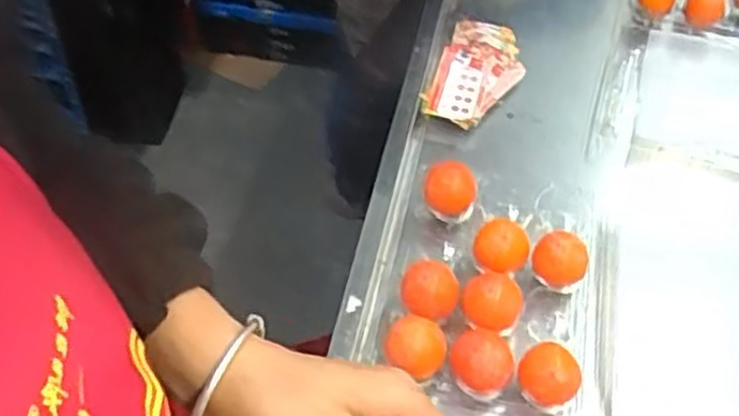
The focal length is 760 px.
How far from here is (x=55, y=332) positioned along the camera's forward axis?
0.803 ft

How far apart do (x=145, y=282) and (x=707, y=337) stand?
1.322 ft

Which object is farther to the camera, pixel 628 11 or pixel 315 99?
pixel 315 99

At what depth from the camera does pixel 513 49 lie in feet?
2.400

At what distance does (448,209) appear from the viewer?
61.0 cm

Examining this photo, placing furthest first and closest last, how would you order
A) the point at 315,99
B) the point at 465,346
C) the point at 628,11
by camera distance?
1. the point at 315,99
2. the point at 628,11
3. the point at 465,346

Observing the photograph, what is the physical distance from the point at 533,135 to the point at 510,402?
0.261 meters

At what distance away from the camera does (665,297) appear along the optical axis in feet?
1.893

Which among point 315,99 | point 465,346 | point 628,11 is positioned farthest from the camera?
point 315,99

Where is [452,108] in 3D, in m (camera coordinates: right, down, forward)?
(0.078, -0.092, 0.693)

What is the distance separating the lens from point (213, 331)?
0.377 m

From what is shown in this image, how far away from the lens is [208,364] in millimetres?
370

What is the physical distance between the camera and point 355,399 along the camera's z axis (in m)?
0.373

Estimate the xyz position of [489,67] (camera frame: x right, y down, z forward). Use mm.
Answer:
(117, -136, 717)

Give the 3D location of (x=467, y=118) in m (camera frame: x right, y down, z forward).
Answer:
(0.091, -0.082, 0.684)

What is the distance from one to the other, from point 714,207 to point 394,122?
30.0cm

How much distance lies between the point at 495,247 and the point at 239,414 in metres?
0.265

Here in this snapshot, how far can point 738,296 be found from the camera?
1.860 ft

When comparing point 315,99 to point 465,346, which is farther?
point 315,99

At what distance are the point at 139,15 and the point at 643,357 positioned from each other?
48.55 inches

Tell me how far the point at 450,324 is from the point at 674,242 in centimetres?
19.8

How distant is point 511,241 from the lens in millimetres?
567
